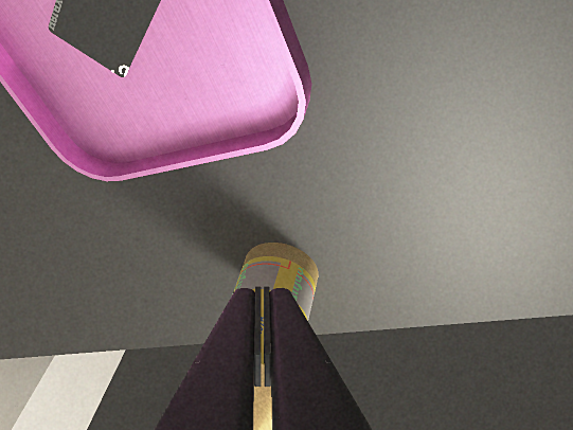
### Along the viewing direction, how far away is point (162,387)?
Around 2665 millimeters.

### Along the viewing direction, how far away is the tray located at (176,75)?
Around 343 millimeters.

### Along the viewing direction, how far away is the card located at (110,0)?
Around 317 millimeters.

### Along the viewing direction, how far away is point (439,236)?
Around 392 millimeters.

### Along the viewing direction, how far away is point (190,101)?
Around 354 millimeters.

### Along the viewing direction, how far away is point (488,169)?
Around 347 millimeters.

